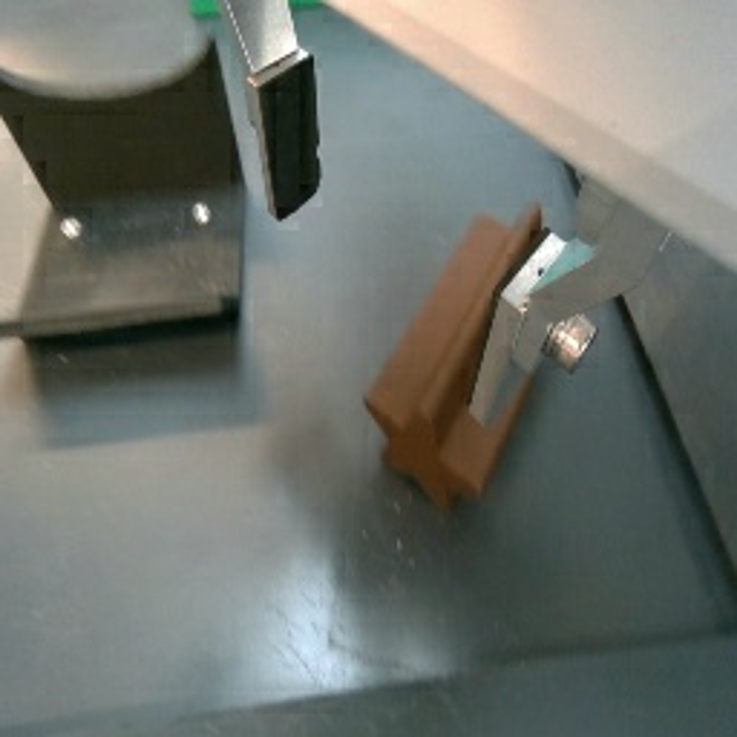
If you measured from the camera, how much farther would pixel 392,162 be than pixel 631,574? ~11.1 cm
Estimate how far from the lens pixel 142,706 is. ~16.9 cm
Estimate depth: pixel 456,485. ~17.4 cm
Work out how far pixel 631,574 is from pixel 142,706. ~19.9 cm
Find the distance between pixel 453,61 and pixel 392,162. ~22.8 cm
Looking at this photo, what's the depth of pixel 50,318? ~19.9 cm
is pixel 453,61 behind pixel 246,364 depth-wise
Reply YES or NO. NO
